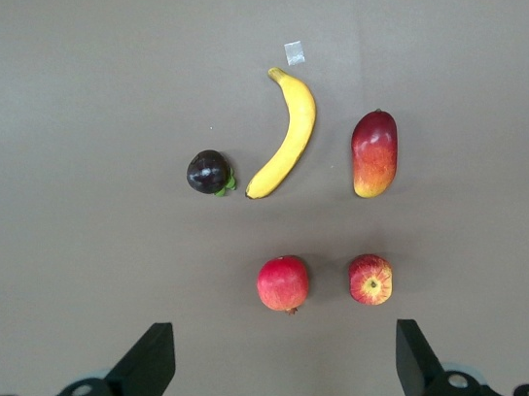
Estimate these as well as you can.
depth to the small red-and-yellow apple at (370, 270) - 21.0 inches.
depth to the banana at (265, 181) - 21.2 inches.
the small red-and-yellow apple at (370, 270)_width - 2.4 inches.
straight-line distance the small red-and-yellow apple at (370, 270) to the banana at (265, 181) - 7.7 inches.
